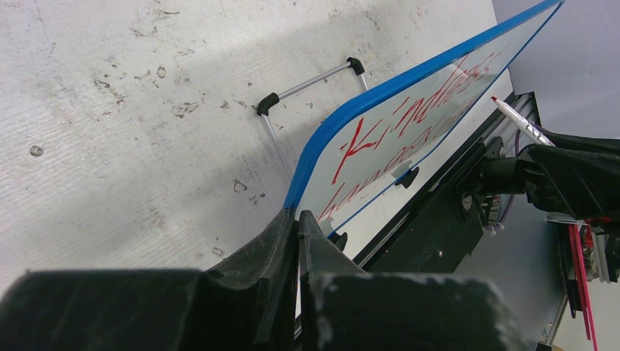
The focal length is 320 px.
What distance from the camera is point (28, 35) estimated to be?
0.651ft

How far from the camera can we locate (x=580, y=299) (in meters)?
0.82

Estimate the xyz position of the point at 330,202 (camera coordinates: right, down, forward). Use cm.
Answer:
(1.4, 1.4, 19.9)

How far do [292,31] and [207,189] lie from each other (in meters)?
0.18

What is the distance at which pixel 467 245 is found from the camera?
52.4cm

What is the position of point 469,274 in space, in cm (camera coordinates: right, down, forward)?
(27.2, 16.1, 53.1)

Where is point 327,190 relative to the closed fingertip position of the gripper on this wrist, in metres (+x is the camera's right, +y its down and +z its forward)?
(0.016, -0.011, 0.019)

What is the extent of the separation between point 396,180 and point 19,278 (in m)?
0.34

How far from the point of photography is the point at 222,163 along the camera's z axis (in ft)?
0.90

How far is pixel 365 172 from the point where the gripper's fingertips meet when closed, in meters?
0.08

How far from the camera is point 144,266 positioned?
236 mm

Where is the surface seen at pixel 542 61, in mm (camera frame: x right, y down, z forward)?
(491, -247, 653)

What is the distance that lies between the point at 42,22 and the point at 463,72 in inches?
10.69

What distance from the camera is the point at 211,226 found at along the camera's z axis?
0.877 feet

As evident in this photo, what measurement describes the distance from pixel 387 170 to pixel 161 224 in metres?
0.19

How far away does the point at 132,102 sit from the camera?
0.23m

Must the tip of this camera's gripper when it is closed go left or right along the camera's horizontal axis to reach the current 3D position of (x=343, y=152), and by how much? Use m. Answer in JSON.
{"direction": "right", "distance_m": 0.021}

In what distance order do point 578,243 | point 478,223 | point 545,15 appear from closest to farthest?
point 545,15, point 478,223, point 578,243

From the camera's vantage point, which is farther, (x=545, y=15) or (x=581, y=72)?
(x=581, y=72)

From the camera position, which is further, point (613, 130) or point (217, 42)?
point (613, 130)

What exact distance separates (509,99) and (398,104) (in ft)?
2.15

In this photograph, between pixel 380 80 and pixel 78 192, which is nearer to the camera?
pixel 78 192

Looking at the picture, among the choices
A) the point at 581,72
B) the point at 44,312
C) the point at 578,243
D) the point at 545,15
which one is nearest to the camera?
the point at 44,312

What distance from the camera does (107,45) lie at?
0.22 m

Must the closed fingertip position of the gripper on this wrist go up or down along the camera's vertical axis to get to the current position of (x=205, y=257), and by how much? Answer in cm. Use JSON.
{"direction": "down", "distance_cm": 4.8}

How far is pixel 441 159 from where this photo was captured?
484mm

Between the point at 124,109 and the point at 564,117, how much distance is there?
82.9 centimetres
